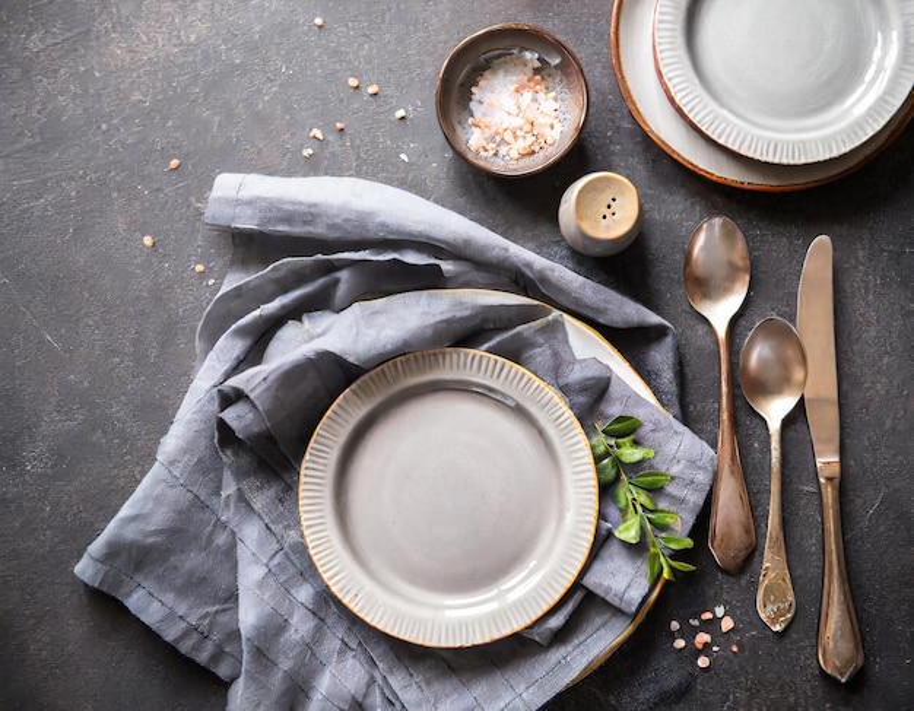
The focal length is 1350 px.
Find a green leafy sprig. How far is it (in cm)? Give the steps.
Location: (638, 497)
Edge pixels: (608, 425), (673, 580)
Span in the image = sqrt((673 - 608)^2 + (580 - 425)^2) = 168 px
True span: about 8.8 cm
Distance from the camera = focal length * true span / span in the image = 1350 * 8.8 / 168 = 70.7 cm
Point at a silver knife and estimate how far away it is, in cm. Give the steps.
Location: (828, 459)
Edge pixels: (815, 240), (841, 678)
Span in the image = sqrt((841 - 815)^2 + (678 - 240)^2) = 439 px
True span: about 24.2 cm
Distance from the camera = focal length * true span / span in the image = 1350 * 24.2 / 439 = 74.4 cm
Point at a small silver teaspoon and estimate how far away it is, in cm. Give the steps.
Location: (774, 402)
Edge pixels: (774, 317), (777, 629)
Span in the image = sqrt((777 - 774)^2 + (629 - 317)^2) = 312 px
True span: about 17.2 cm
Distance from the camera = focal length * true span / span in the image = 1350 * 17.2 / 312 = 74.4 cm
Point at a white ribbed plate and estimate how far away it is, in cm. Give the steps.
Location: (448, 498)
Edge pixels: (308, 448), (589, 548)
Span in the image = sqrt((589 - 308)^2 + (548 - 448)^2) = 298 px
True span: about 15.8 cm
Distance from the camera = focal length * true span / span in the image = 1350 * 15.8 / 298 = 71.6 cm
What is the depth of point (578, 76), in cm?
73.7
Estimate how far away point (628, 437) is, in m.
0.71
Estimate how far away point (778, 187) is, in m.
0.74
